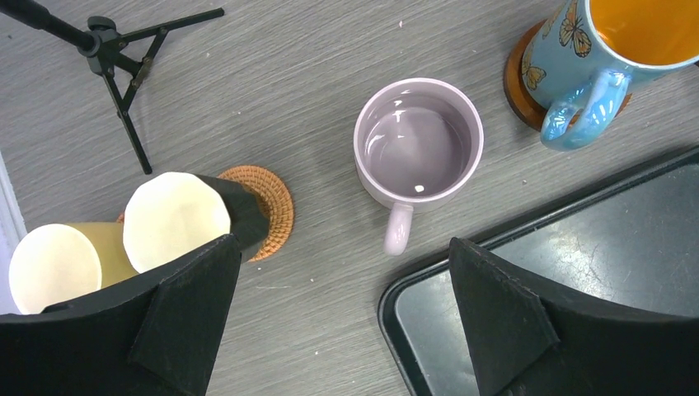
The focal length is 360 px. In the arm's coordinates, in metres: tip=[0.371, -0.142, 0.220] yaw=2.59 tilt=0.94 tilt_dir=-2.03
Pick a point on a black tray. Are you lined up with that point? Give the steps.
Black tray: at (612, 245)
Where the gripper would land if lowered straight down: (372, 232)
Gap right in the picture ≈ 0.219 m
Gap up in the picture ≈ -0.012 m
Picture right, in the arm's axes = (cos(yaw), sin(yaw)) = (cos(2.59), sin(2.59)) = (-0.852, 0.524)
Picture up, in the arm's axes = (-sin(yaw), cos(yaw)) = (-0.524, -0.852)
Move = gap right × picture right + gap up × picture up = 0.219 × (-0.852, 0.524) + (-0.012) × (-0.524, -0.852) = (-0.180, 0.125) m
Goal = tip + move = (0.371, -0.142) + (-0.180, 0.125) = (0.191, -0.017) m
Length of the move = √((-0.180)² + 0.125²) = 0.219 m
Lined up (within 0.02 m)? 0.219 ≥ 0.02, so no
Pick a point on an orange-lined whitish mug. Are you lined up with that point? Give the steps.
Orange-lined whitish mug: at (627, 39)
Where the gripper would land if lowered straight down: (372, 232)
Gap right in the picture ≈ 0.192 m
Gap up in the picture ≈ 0.142 m
Picture right, in the arm's axes = (cos(yaw), sin(yaw)) = (cos(2.59), sin(2.59)) = (-0.852, 0.524)
Picture up, in the arm's axes = (-sin(yaw), cos(yaw)) = (-0.524, -0.852)
Move = gap right × picture right + gap up × picture up = 0.192 × (-0.852, 0.524) + 0.142 × (-0.524, -0.852) = (-0.238, -0.020) m
Goal = tip + move = (0.371, -0.142) + (-0.238, -0.020) = (0.133, -0.162) m
Length of the move = √((-0.238)² + (-0.020)²) = 0.239 m
Lined up (within 0.02 m)? 0.239 ≥ 0.02, so no
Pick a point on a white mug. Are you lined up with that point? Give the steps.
White mug: at (418, 128)
Where the gripper would land if lowered straight down: (372, 232)
Gap right in the picture ≈ 0.044 m
Gap up in the picture ≈ 0.096 m
Picture right, in the arm's axes = (cos(yaw), sin(yaw)) = (cos(2.59), sin(2.59)) = (-0.852, 0.524)
Picture up, in the arm's axes = (-sin(yaw), cos(yaw)) = (-0.524, -0.852)
Move = gap right × picture right + gap up × picture up = 0.044 × (-0.852, 0.524) + 0.096 × (-0.524, -0.852) = (-0.088, -0.059) m
Goal = tip + move = (0.371, -0.142) + (-0.088, -0.059) = (0.283, -0.201) m
Length of the move = √((-0.088)² + (-0.059)²) = 0.106 m
Lined up (within 0.02 m)? 0.106 ≥ 0.02, so no
